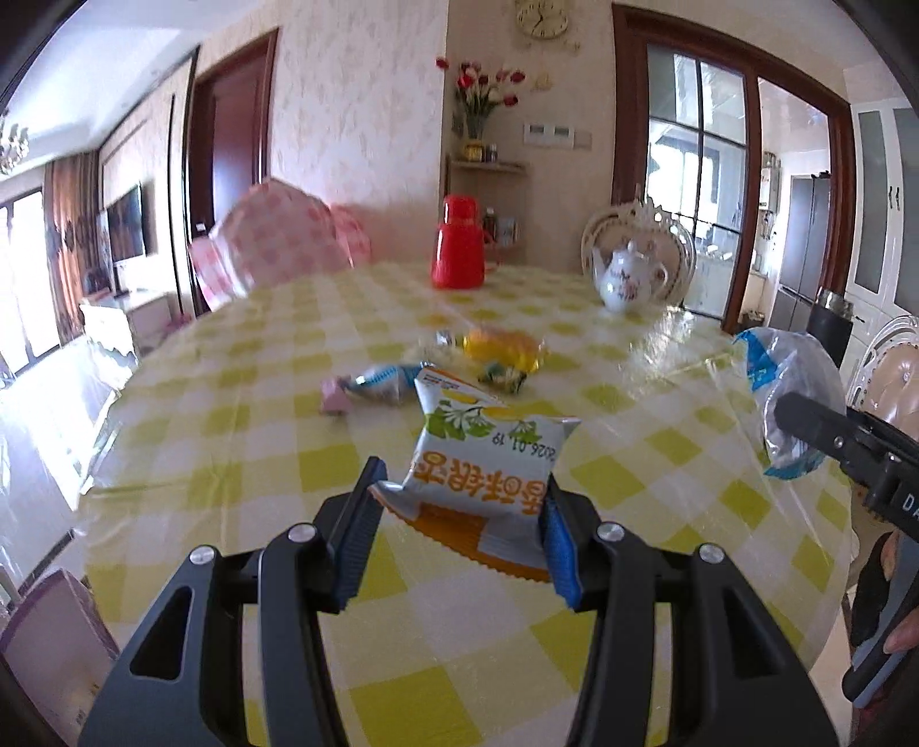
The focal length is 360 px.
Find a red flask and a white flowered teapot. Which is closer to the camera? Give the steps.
Red flask: pixel (460, 253), depth ≈ 82.4 cm
White flowered teapot: pixel (629, 282), depth ≈ 72.1 cm
Compare the depths: 72.1 < 82.4
Closer: white flowered teapot
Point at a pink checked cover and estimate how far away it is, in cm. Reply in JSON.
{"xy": [276, 242], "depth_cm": 115.5}
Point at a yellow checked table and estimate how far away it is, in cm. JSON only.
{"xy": [230, 403], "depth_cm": 36.8}
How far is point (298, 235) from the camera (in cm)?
121.3
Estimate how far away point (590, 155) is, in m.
1.34
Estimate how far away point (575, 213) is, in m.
1.49
